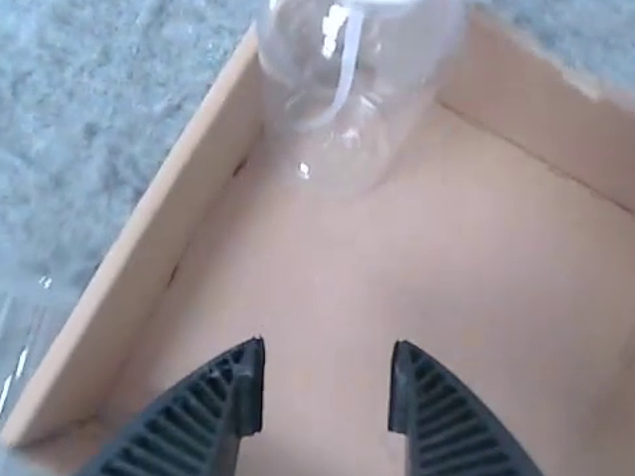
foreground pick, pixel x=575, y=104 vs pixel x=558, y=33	pixel x=575, y=104
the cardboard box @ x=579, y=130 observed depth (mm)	191
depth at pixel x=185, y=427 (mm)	102
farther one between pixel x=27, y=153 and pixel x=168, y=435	pixel x=27, y=153
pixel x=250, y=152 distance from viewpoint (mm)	211
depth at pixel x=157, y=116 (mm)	216
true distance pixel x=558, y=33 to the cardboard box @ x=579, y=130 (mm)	62
